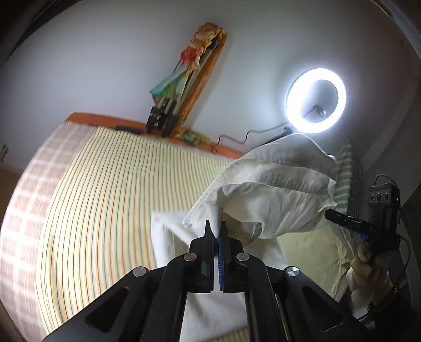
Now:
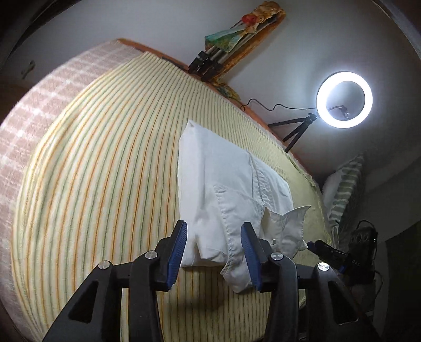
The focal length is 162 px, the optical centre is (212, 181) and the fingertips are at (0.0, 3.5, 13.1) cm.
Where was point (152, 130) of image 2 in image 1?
[123, 232]
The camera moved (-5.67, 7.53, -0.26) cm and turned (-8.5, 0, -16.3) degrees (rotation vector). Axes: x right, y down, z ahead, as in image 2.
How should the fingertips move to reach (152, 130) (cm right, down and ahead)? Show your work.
Same point in image 1: (123, 232)
Lens distortion: too large to triangulate
Depth by eye ≈ 20.8 cm
Right of the camera ≈ -8.5 cm
Down from the camera ≈ -7.2 cm
From the fingertips = (right, down, depth) - fingertips = (-8.5, -7.2, 20.8) - (0.0, 3.5, 13.1) = (-8.5, -10.7, 7.7) cm
Between the fingers? no
